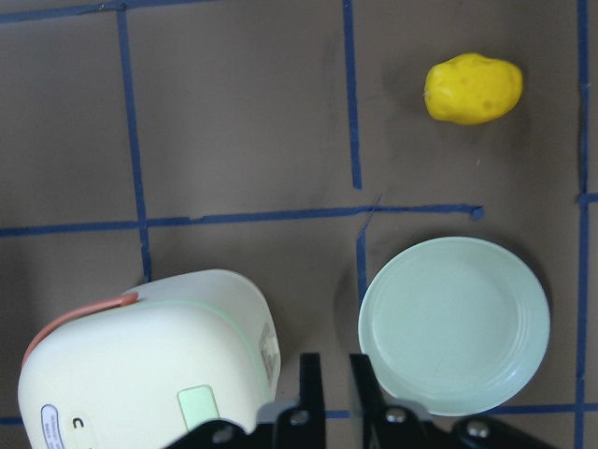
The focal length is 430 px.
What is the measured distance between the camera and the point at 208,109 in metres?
0.47

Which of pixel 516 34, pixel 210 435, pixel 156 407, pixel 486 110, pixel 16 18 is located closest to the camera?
pixel 210 435

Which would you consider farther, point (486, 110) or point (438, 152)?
point (438, 152)

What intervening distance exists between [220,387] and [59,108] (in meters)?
0.36

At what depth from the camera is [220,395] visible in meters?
0.32

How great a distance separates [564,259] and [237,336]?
363 mm

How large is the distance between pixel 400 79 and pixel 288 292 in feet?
0.86

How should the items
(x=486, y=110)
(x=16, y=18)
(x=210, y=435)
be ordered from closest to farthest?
(x=210, y=435) → (x=486, y=110) → (x=16, y=18)

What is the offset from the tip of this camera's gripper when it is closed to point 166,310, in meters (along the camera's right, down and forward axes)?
(-0.114, 0.007, 0.170)

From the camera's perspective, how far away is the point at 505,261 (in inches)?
18.00

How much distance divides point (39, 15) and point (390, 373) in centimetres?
55.3

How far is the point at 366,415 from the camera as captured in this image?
0.390 ft

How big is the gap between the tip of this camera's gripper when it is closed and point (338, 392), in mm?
375

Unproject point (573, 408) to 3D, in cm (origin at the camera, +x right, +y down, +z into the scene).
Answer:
(30.9, 20.8, 49.0)

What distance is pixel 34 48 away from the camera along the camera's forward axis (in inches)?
18.84

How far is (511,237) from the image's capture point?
1.543ft

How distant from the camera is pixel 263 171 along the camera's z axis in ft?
1.57

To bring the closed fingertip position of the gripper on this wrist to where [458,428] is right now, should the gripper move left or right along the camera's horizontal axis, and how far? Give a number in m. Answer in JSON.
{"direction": "right", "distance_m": 0.027}

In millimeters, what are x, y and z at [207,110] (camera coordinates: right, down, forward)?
(-102, -124, 475)

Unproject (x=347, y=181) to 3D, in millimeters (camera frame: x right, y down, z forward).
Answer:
(50, -48, 475)

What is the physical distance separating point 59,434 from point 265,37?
409mm

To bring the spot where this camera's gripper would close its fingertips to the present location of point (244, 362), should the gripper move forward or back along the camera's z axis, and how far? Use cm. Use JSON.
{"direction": "forward", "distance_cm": 17.2}

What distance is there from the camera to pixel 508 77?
15.94 inches

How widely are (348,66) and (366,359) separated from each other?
374mm

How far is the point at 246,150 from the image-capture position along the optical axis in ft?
1.57
